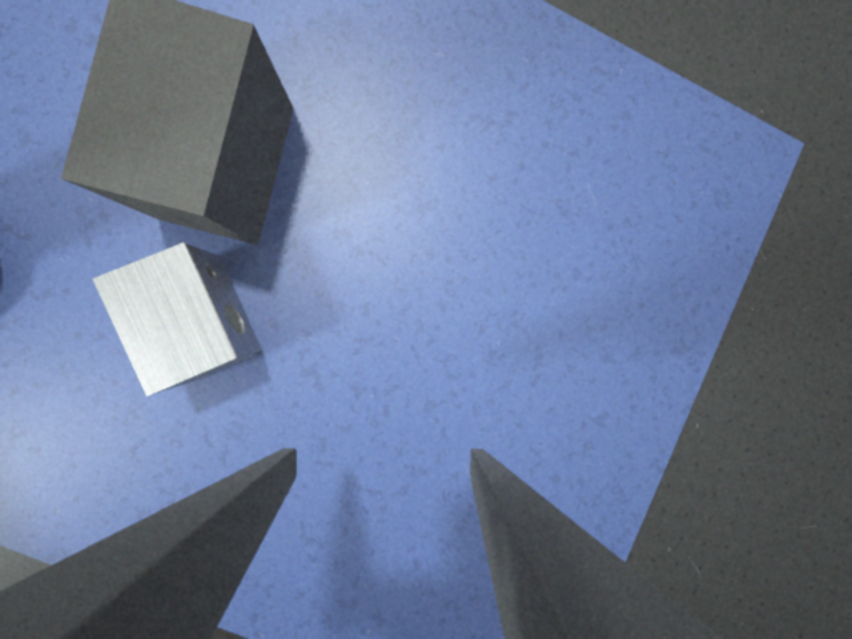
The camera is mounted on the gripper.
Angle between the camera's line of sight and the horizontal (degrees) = 85
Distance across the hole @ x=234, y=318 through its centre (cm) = 2
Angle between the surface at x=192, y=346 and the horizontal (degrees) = 0
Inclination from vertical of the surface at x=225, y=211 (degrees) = 0
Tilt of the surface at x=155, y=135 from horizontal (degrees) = 0
